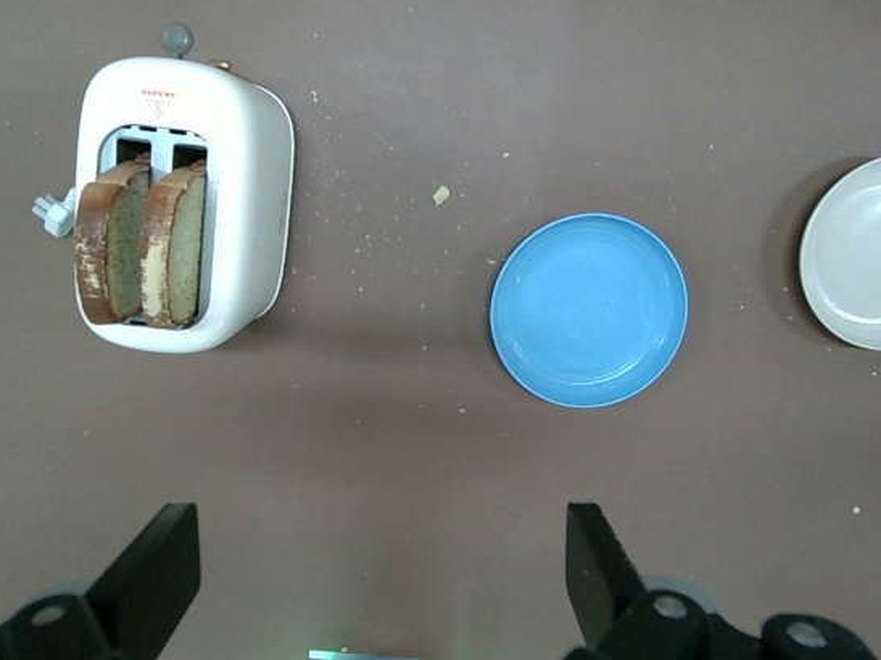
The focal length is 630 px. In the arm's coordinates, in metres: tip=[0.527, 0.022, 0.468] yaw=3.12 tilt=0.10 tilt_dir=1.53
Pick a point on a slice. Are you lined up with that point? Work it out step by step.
Slice: pixel (173, 216)
Spot straight below the gripper: (414, 254)
Gap right in the image ≈ -0.148 m
Gap up in the image ≈ 0.062 m
Image right, in the arm's axes = (cos(yaw), sin(yaw)) = (cos(3.12), sin(3.12)) = (-1.000, 0.022)
Image up, in the arm's axes = (-sin(yaw), cos(yaw)) = (-0.022, -1.000)
Move = gap right · image right + gap up · image up = -0.148 · (-1.000, 0.022) + 0.062 · (-0.022, -1.000) = (0.147, -0.065) m
Target = tip + move = (0.527, 0.022) + (0.147, -0.065) = (0.674, -0.043) m
Distance to move = √(0.147² + (-0.065)²) = 0.161 m
Lined up (within 0.02 m)? 0.161 ≥ 0.02, so no
